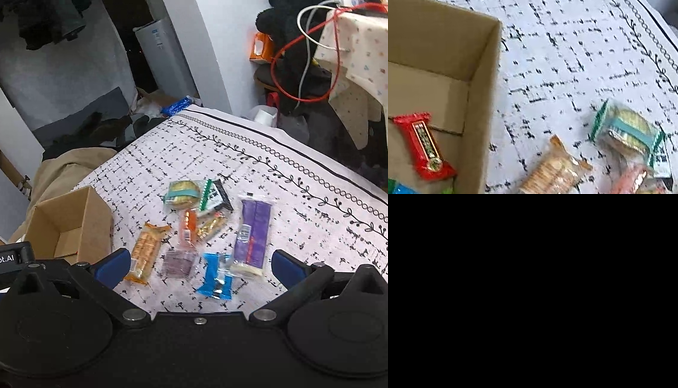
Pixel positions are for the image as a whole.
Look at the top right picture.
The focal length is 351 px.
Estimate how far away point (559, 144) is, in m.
0.339
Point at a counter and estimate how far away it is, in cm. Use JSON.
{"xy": [566, 35], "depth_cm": 44.7}
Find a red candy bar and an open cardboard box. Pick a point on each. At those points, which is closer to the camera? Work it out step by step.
Red candy bar: at (425, 153), depth ≈ 30.8 cm
Open cardboard box: at (486, 101), depth ≈ 27.0 cm
Compare the depths: 27.0 < 30.8
Closer: open cardboard box
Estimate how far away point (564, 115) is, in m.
0.377
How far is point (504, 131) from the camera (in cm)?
36.1
